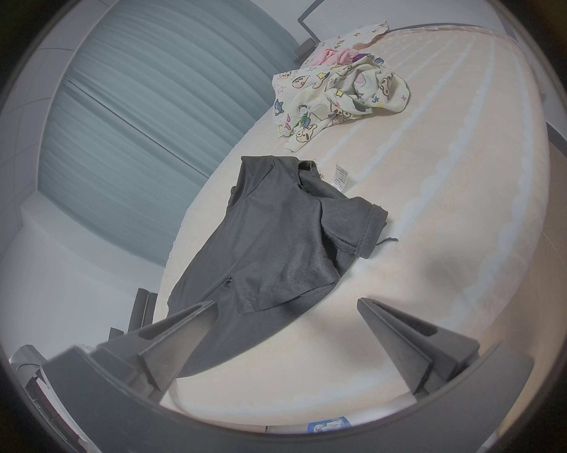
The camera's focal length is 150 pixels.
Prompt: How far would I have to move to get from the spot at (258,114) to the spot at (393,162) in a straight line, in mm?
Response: approx. 1634 millimeters

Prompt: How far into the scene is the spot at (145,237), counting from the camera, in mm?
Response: approx. 1664 millimeters

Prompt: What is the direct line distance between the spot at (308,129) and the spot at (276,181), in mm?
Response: approx. 127 millimeters

